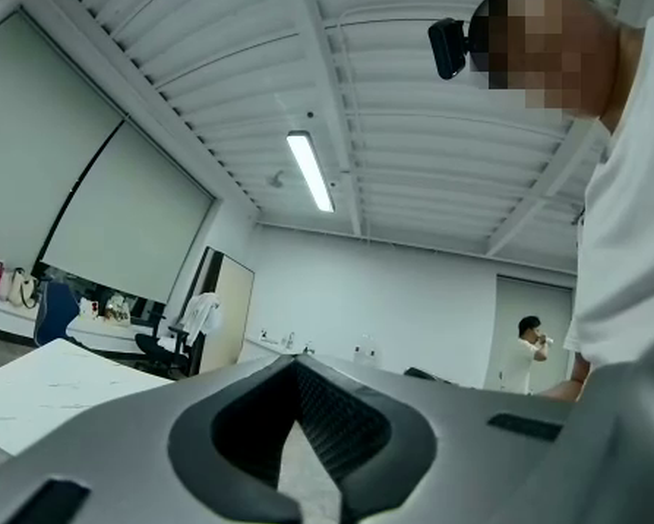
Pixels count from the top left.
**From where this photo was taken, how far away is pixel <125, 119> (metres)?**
It's about 1.674 m away.

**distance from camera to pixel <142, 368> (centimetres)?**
Roughly 209.8 cm from the viewpoint.

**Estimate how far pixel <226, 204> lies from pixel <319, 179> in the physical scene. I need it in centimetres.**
Around 209.0 cm.

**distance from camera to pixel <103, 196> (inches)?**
That's 67.2 in.

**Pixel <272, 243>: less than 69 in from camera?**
No

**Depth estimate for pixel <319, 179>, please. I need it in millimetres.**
2228 mm.

